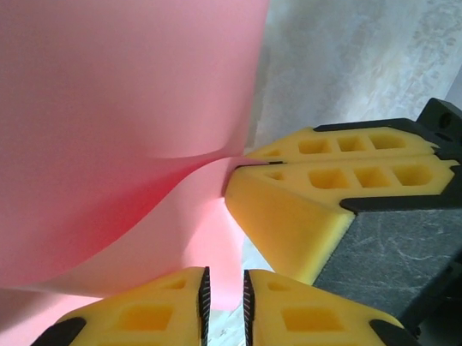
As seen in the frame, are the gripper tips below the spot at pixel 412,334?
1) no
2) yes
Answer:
1) no
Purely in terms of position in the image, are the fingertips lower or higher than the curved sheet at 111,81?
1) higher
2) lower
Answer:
2) lower
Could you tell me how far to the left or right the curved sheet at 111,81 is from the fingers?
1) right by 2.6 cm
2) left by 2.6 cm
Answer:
2) left by 2.6 cm
